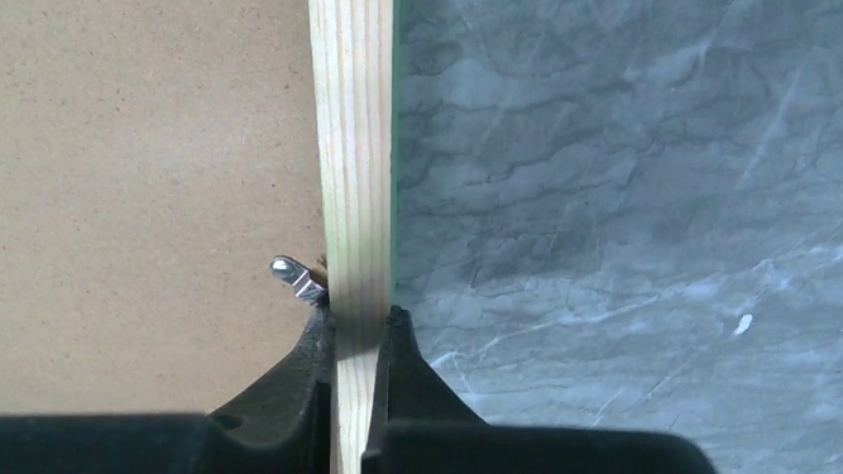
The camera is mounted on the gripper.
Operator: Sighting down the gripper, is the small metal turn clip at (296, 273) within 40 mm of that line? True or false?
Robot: True.
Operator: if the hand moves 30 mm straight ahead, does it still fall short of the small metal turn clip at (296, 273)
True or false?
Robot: False.
